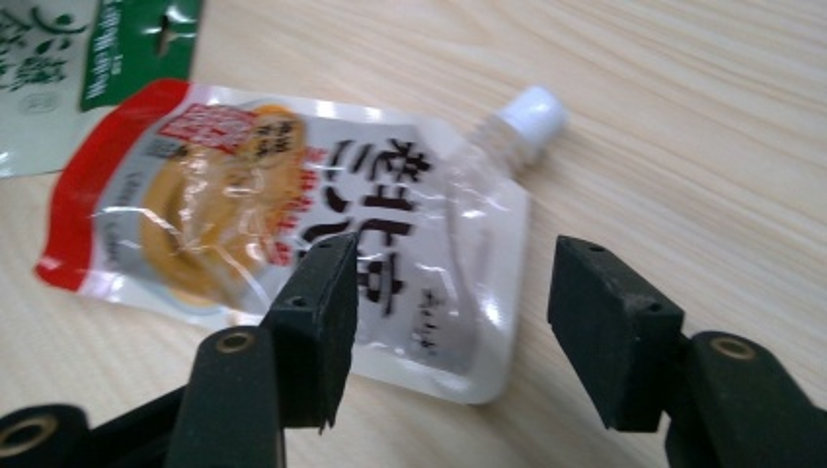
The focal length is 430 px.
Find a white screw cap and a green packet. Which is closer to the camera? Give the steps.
White screw cap: at (533, 112), depth ≈ 13.8 cm
Green packet: at (86, 49), depth ≈ 19.4 cm
Depths: 13.8 < 19.4
Closer to the camera: white screw cap
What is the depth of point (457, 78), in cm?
16.8
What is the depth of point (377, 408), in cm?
12.5
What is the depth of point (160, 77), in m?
0.185
